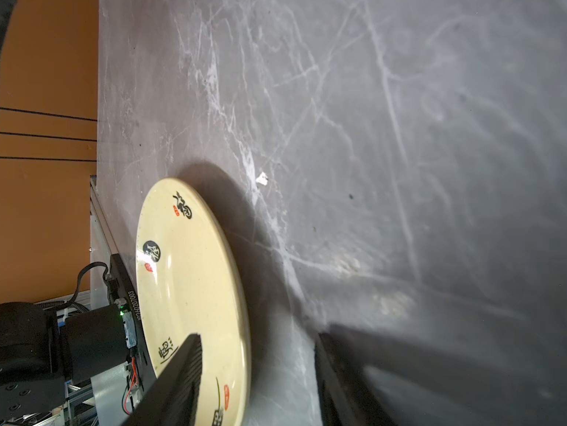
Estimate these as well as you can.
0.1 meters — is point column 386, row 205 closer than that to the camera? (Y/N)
Y
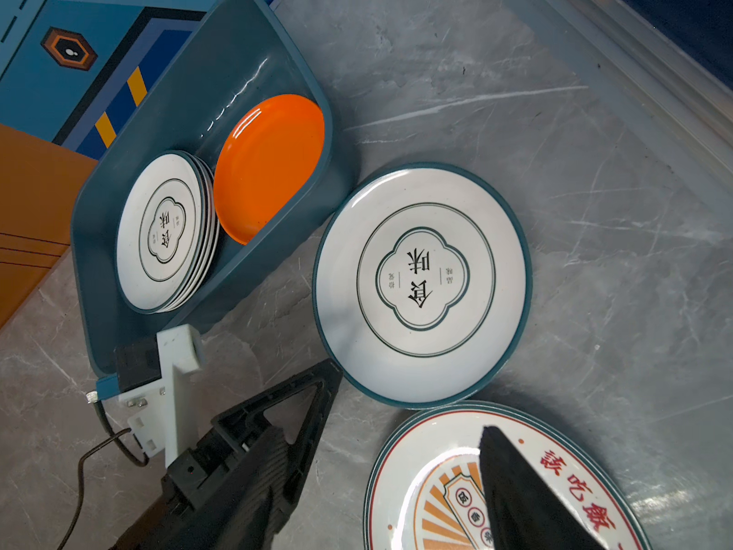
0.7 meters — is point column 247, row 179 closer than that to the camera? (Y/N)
Y
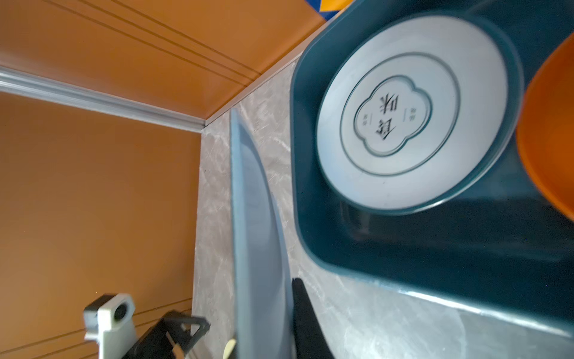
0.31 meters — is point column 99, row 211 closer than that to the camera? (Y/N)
N
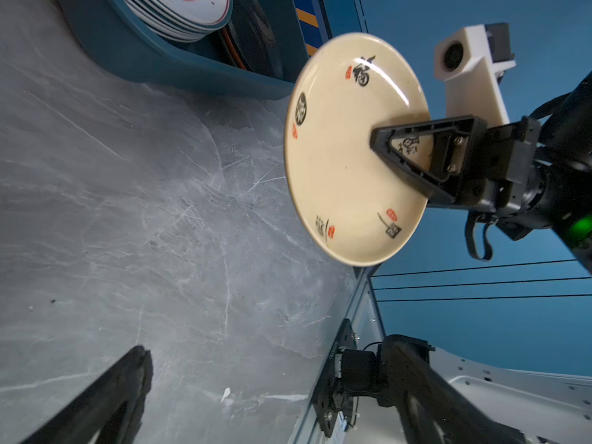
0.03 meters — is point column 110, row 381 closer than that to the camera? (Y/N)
N
